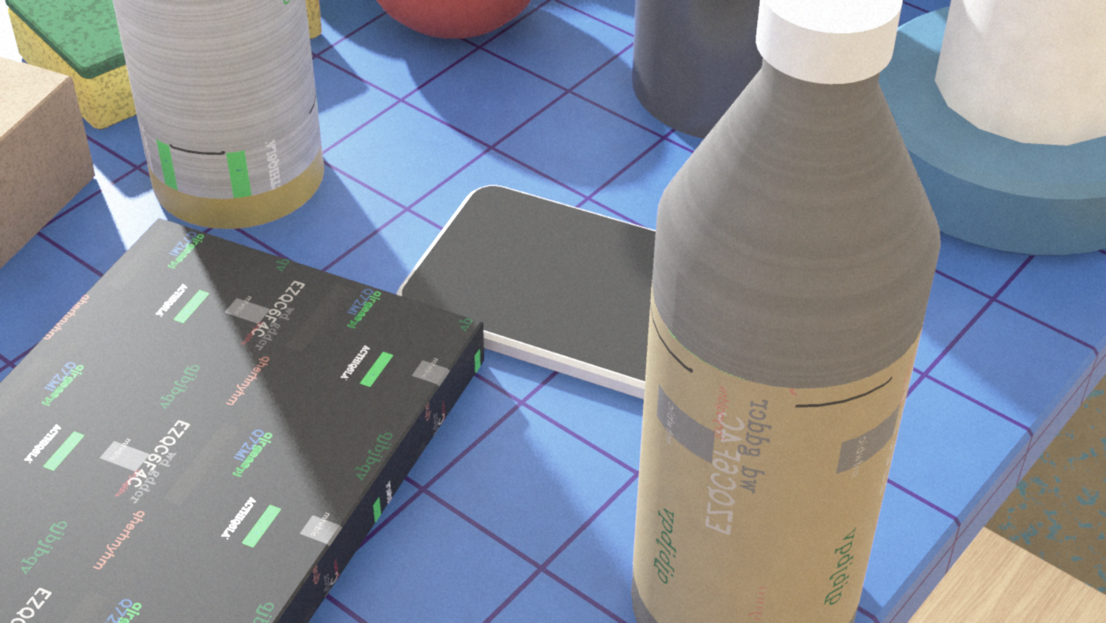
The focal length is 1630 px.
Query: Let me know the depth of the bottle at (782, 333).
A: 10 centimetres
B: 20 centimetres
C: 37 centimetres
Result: C
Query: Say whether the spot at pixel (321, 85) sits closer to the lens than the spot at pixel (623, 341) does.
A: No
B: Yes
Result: A
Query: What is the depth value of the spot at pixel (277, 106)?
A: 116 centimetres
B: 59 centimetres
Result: B
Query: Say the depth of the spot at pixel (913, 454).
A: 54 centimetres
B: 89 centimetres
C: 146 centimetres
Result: A
